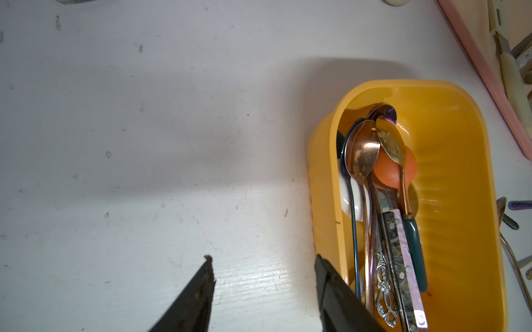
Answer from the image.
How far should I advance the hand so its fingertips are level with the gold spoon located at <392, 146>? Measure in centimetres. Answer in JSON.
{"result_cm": 10.3}

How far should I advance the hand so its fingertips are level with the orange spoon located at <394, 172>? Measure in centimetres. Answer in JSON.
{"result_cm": 9.6}

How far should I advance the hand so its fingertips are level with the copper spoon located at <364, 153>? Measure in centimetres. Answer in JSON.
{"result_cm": 9.7}

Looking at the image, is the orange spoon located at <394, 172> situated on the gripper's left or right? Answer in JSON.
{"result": "right"}

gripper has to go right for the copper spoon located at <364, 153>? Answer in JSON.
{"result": true}

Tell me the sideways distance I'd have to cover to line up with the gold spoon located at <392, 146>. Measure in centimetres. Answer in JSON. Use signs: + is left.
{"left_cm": -12.1}

